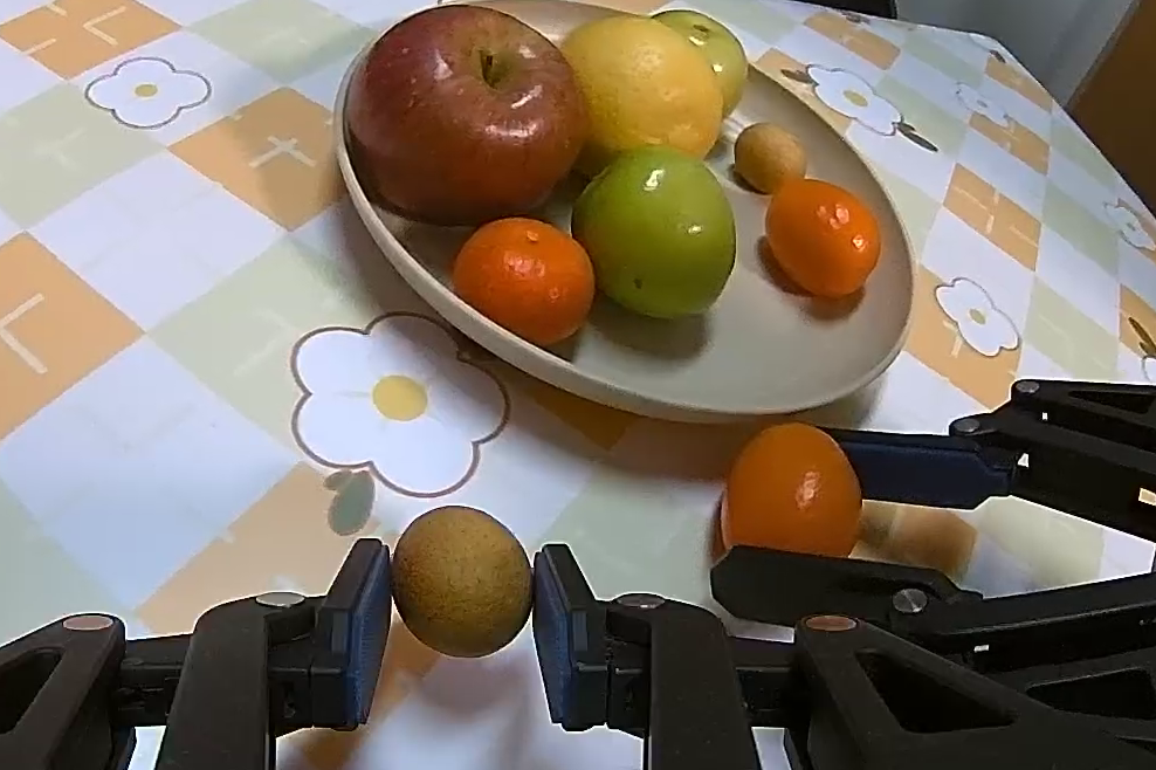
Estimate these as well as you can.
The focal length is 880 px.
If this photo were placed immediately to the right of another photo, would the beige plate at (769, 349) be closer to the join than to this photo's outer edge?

no

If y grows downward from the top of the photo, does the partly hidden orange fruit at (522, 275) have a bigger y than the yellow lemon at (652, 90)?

yes

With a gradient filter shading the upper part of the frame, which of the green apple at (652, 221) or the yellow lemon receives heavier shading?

the yellow lemon

